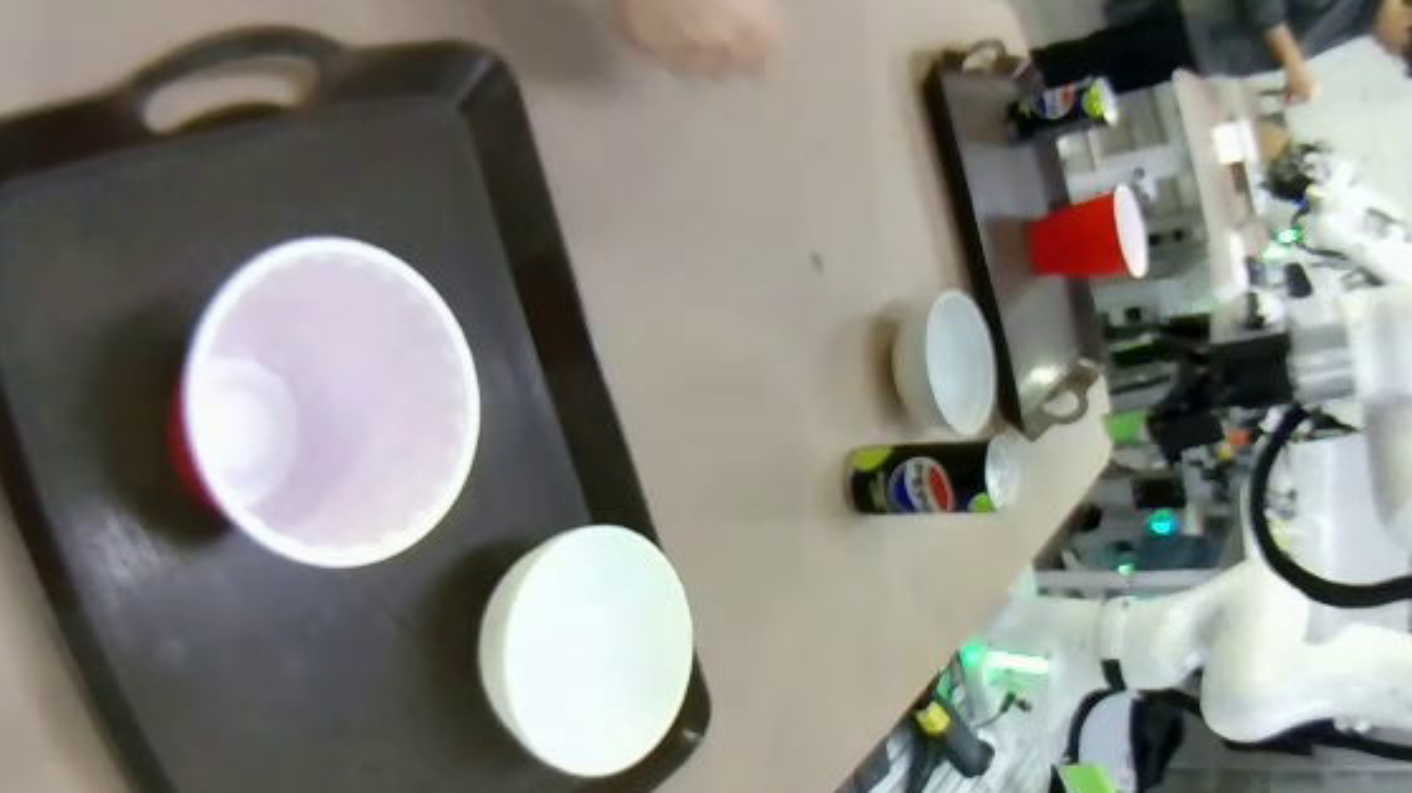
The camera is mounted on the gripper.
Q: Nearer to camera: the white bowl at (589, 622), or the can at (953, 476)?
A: the white bowl
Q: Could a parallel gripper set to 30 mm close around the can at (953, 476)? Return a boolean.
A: false
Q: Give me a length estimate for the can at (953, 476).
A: about 119 mm
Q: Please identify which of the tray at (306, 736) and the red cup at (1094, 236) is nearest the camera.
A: the tray
